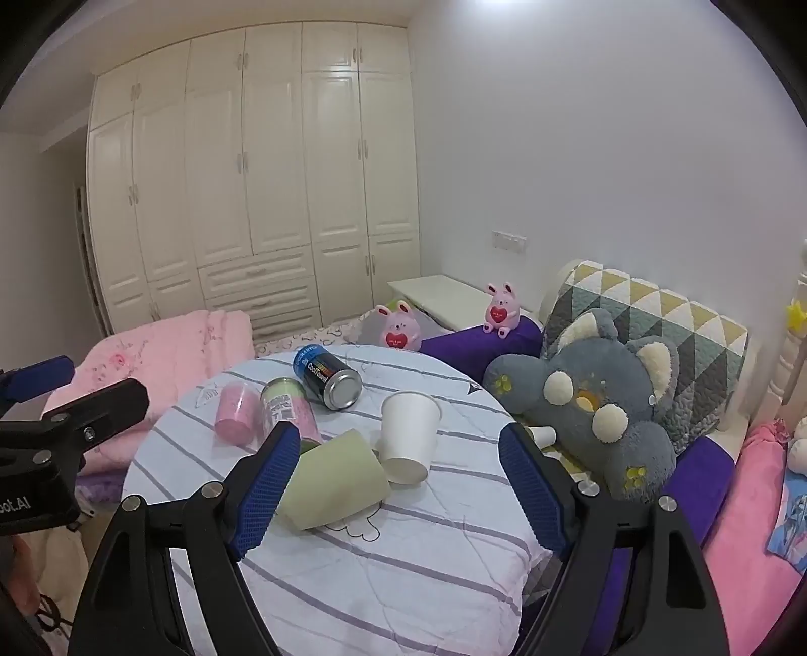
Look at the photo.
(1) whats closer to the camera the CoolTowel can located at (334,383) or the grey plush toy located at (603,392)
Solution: the CoolTowel can
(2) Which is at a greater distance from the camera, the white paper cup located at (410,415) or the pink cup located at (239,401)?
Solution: the pink cup
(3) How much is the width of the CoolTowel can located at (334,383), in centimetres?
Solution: 5.8cm
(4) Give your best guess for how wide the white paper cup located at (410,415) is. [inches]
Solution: 2.3in
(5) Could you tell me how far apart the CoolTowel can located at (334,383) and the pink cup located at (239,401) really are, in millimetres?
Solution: 132mm
